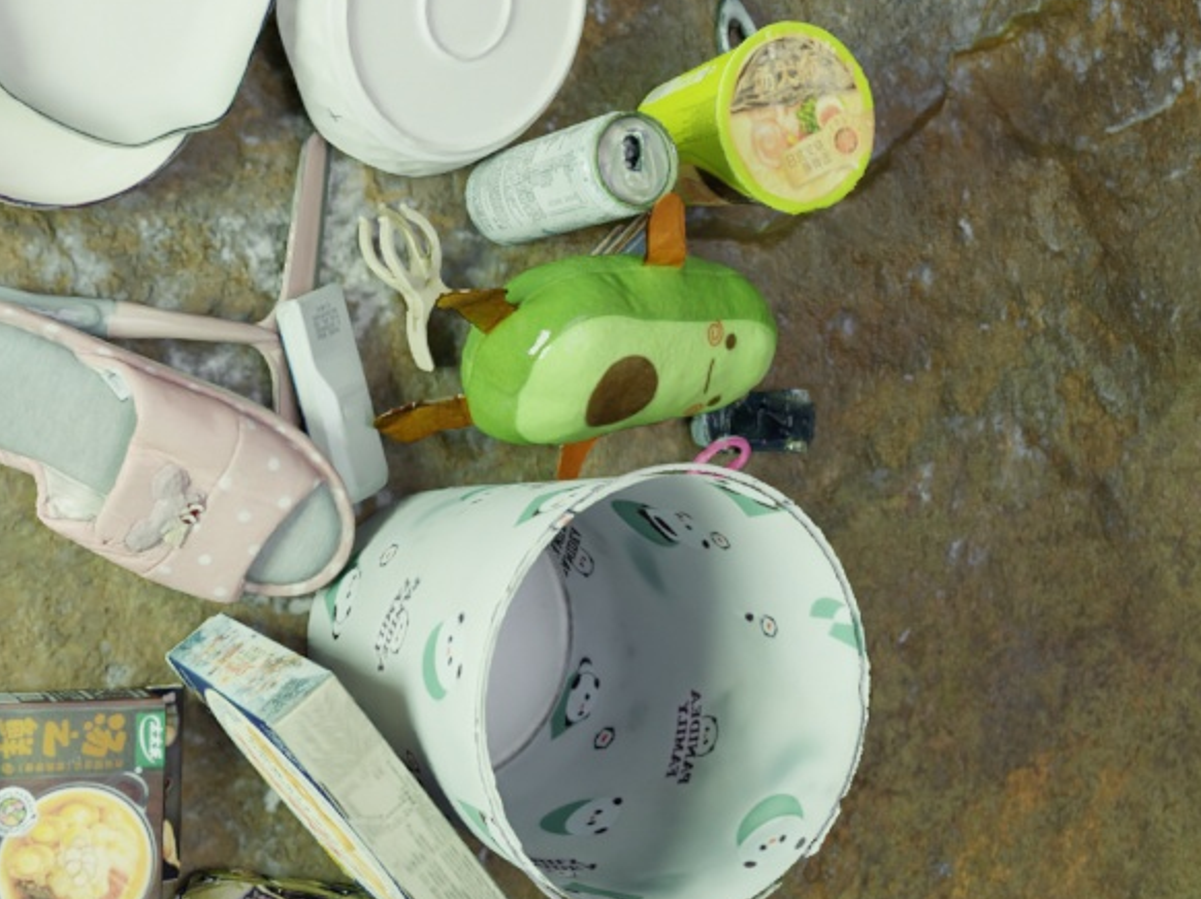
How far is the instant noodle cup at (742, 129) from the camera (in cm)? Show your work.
Edges: (681, 163), (860, 64)
Actual span across the line of sight ≈ 12.5 cm
Span in pixels = √((860 − 681)² + (163 − 64)²) = 205 px
Focal length ≈ 1890 px
Depth = focal length × actual span / span in pixels = 1890 × 12.5 / 205 = 115.2 cm
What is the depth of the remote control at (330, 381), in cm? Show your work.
Edges: (303, 292), (362, 505)
Actual span across the line of sight ≈ 12.7 cm
Span in pixels = √((362 − 303)² + (505 − 292)²) = 221 px
Depth = focal length × actual span / span in pixels = 1890 × 12.7 / 221 = 108.6 cm
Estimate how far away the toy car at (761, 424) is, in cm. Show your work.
Edges: (689, 420), (815, 420)
Actual span across the line of sight ≈ 8.1 cm
Span in pixels = 815 − 689 = 126 px
Depth = focal length × actual span / span in pixels = 1890 × 8.1 / 126 = 121.5 cm
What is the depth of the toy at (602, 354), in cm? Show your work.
Edges: (378, 420), (775, 321)
Actual span across the line of sight ≈ 23.4 cm
Span in pixels = √((775 − 378)² + (420 − 321)²) = 409 px
Depth = focal length × actual span / span in pixels = 1890 × 23.4 / 409 = 108.1 cm
